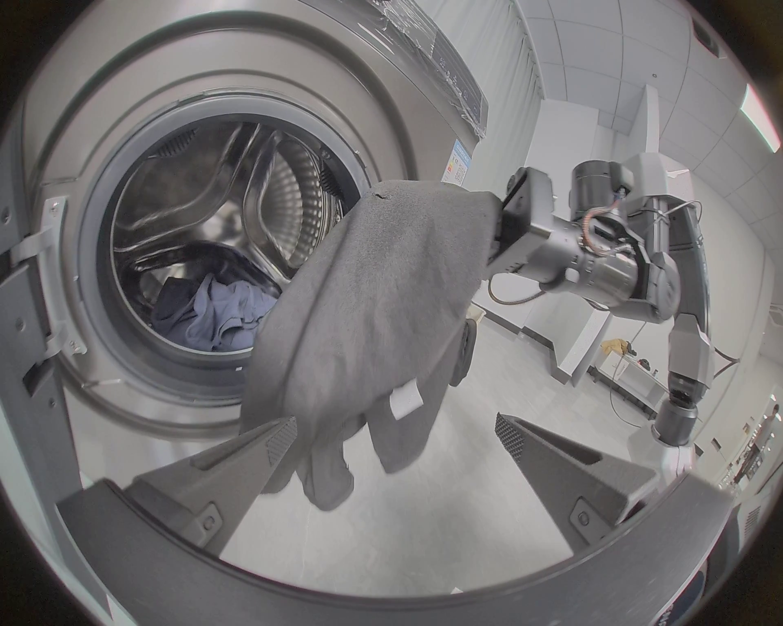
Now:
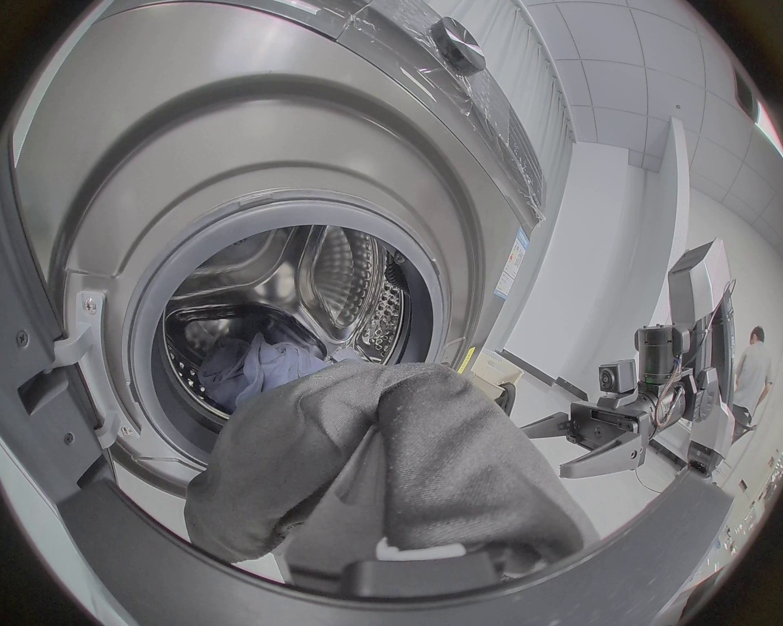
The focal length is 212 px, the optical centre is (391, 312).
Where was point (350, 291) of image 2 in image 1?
[302, 230]
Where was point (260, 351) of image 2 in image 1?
[211, 288]
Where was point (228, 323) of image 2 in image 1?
[180, 268]
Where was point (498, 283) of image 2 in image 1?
hidden
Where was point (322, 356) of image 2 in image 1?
[278, 298]
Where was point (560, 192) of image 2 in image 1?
[525, 146]
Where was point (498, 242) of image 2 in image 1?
[431, 148]
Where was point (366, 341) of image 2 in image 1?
hidden
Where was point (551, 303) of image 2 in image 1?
hidden
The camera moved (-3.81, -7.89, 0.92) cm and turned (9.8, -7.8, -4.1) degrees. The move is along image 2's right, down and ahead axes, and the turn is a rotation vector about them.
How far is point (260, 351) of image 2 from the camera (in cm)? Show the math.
Match in image 1: (211, 288)
Lens distortion: too large to triangulate
Depth ≈ 35.8 cm
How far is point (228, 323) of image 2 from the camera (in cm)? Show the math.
Match in image 1: (180, 268)
Lens distortion: too large to triangulate
Depth ≈ 36.6 cm
